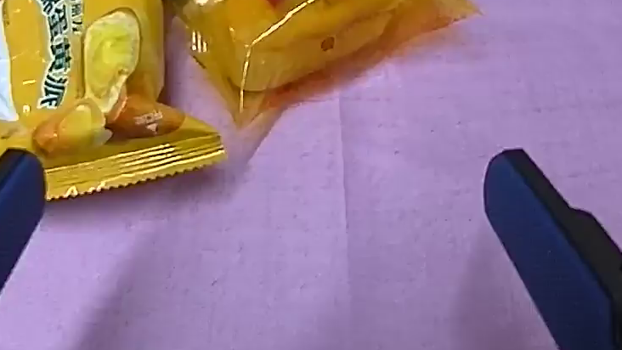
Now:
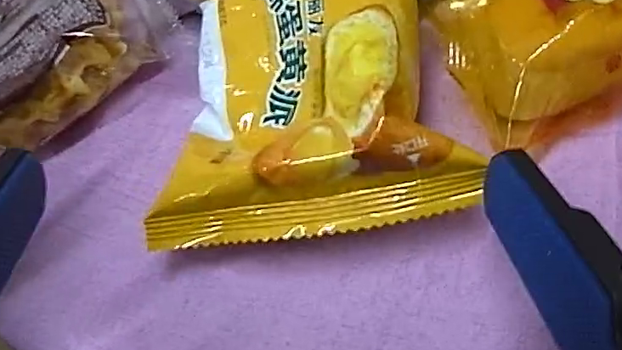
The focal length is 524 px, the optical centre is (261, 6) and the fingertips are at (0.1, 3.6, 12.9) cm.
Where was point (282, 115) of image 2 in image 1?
[54, 98]
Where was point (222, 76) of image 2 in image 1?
[7, 69]
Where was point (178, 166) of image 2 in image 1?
out of view
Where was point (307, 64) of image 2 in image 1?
[71, 57]
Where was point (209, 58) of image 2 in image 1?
out of view
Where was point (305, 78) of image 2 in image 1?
[70, 68]
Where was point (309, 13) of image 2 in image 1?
[72, 15]
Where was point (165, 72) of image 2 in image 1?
out of view
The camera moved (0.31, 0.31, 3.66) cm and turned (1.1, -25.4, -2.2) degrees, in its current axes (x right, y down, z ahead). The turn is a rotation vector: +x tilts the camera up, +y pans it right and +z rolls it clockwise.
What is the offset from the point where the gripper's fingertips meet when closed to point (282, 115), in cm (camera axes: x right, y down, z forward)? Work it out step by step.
In image 1: (54, 98)
Lens distortion: too large to triangulate
Depth ~ 12.6 cm
Right of the camera = (x - centre x) * depth / focal length = (282 - 261) * 12.6 / 524 = 0.5 cm
Down from the camera = (y - centre y) * depth / focal length = (115 - 6) * 12.6 / 524 = 2.6 cm
From the fingertips = (right, down, depth) - fingertips = (0.5, 2.6, 12.6) - (0.1, 3.6, 12.9) = (0.4, -1.0, -0.3) cm
Between the fingers? maybe
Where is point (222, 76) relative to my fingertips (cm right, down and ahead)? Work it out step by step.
In image 1: (7, 69)
Lens distortion: too large to triangulate
Depth ~ 14.5 cm
Right of the camera = (x - centre x) * depth / focal length = (222 - 261) * 14.5 / 524 = -1.1 cm
Down from the camera = (y - centre y) * depth / focal length = (76 - 6) * 14.5 / 524 = 1.9 cm
From the fingertips = (right, down, depth) - fingertips = (-1.1, 1.9, 14.5) - (0.1, 3.6, 12.9) = (-1.2, -1.7, 1.6) cm
Between the fingers? no
